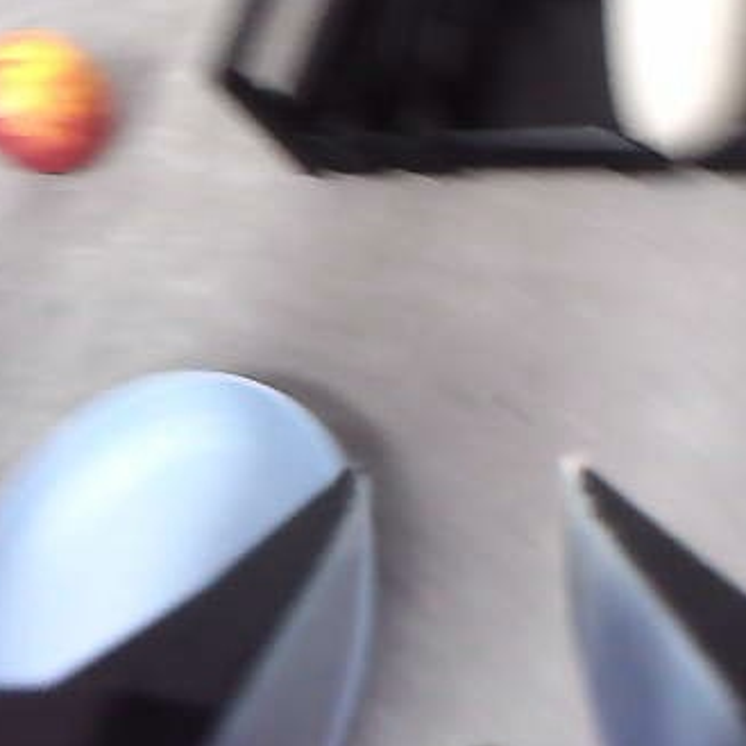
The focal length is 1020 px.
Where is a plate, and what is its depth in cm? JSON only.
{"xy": [141, 515], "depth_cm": 45.0}
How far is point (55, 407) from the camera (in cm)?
50.0
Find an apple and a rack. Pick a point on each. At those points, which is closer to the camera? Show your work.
Apple: at (32, 100), depth ≈ 53.0 cm
Rack: at (479, 53), depth ≈ 48.1 cm
Compare the depths: 48.1 < 53.0
Closer to the camera: rack
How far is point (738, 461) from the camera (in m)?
0.356
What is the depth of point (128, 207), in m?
0.545
